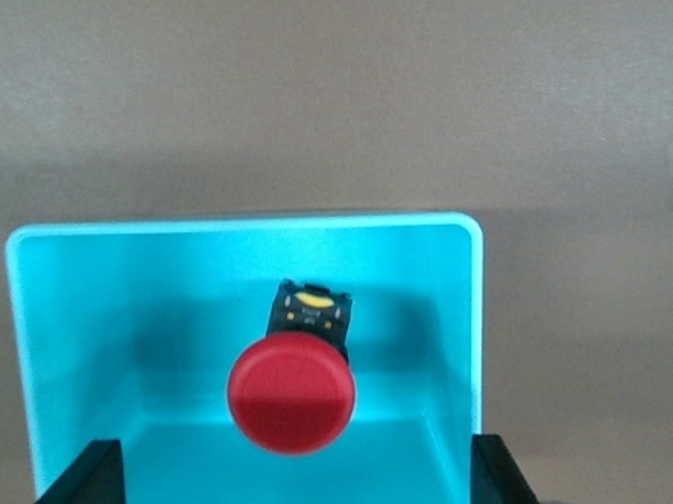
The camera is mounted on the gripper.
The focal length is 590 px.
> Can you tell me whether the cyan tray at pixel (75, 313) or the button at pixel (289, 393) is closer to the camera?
The button is closest.
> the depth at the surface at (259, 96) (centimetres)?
That's 23.3 cm.
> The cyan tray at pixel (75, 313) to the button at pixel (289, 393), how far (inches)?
Around 3.3 in.
